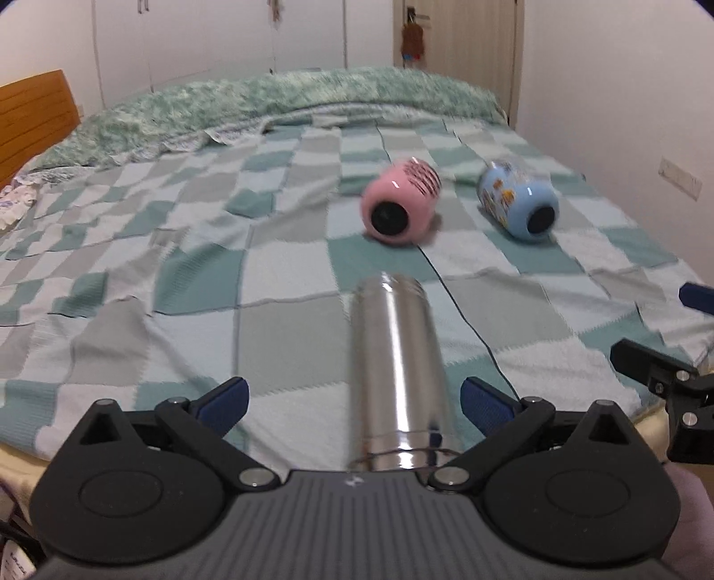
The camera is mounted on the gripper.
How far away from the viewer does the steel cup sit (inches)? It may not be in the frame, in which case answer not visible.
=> 7.5 in
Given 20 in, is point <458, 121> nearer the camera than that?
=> no
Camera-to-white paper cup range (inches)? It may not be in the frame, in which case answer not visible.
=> not visible
